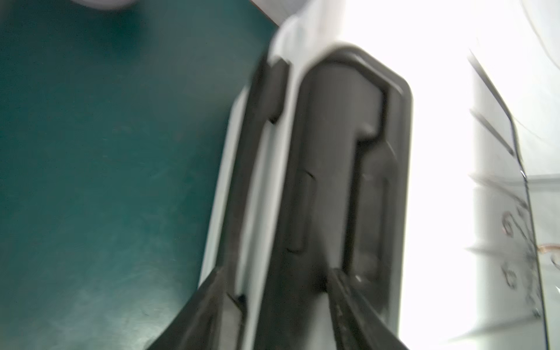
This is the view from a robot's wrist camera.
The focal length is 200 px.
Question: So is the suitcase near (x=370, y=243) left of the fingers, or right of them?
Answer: right

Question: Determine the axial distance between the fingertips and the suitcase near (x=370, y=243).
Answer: 1.6cm

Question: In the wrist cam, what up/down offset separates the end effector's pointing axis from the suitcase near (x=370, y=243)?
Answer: up by 0.8cm

